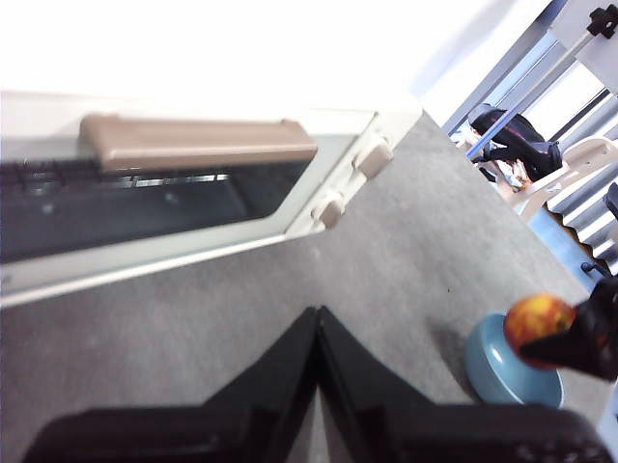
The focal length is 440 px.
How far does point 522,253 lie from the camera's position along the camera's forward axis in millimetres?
793

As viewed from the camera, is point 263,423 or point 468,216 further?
point 468,216

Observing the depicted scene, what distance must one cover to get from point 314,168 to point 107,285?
197mm

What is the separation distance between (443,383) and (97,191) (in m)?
0.405

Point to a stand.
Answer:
(557,71)

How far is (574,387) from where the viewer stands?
61.5 cm

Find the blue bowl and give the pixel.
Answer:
[502, 370]

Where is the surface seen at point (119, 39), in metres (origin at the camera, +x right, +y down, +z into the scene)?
(-0.101, -0.099, 0.226)

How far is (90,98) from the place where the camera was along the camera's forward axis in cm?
19.4

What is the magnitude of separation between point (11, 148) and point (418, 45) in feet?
3.538

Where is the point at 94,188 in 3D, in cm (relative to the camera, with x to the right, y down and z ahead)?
(-13.0, -2.5, 25.7)

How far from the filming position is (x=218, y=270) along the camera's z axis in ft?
1.407

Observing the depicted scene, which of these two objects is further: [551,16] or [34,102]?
[551,16]

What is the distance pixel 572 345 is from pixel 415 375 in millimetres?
156

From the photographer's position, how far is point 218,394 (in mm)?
82

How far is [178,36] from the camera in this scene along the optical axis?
10.07 inches

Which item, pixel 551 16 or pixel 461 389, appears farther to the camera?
pixel 551 16

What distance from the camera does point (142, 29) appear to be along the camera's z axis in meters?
0.242

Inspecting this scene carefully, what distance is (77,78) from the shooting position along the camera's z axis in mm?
193
